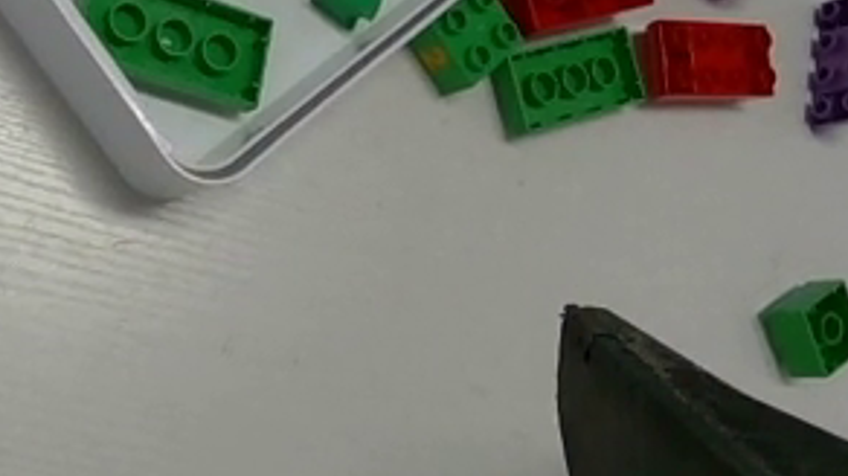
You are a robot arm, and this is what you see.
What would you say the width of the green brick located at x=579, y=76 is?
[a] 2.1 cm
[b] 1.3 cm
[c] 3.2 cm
c

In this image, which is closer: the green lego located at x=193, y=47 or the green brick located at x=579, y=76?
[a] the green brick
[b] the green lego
b

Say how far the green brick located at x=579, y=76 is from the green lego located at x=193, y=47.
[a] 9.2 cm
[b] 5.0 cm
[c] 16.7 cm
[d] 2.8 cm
c

